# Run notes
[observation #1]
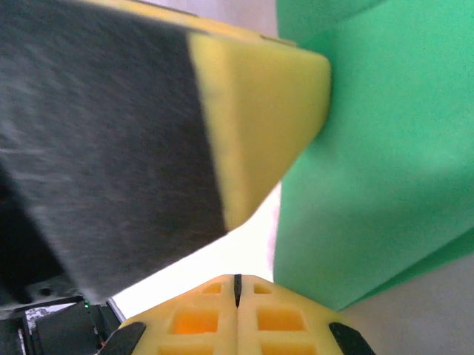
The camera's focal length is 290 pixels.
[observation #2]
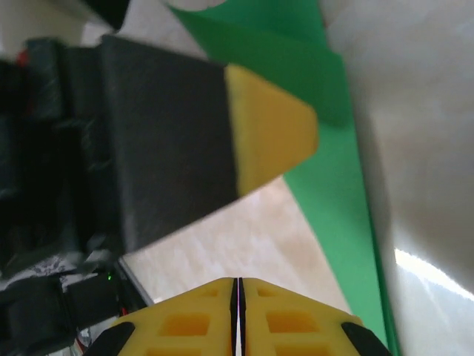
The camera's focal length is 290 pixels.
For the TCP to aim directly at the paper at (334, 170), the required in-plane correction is 0.039m to the right and 0.024m up.
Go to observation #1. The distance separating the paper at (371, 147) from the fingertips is 0.059m.
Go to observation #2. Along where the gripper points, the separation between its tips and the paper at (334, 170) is 0.041m.
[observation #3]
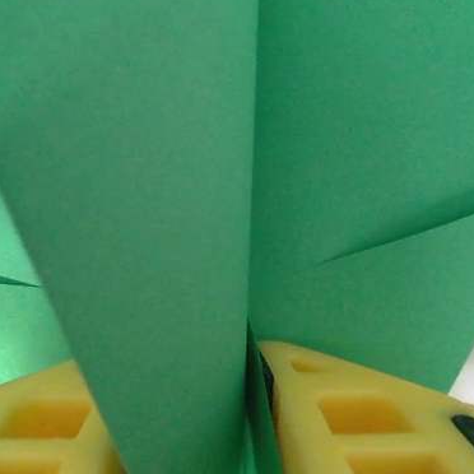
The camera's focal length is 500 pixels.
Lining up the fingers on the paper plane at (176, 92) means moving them 0.003m to the left and 0.057m up.
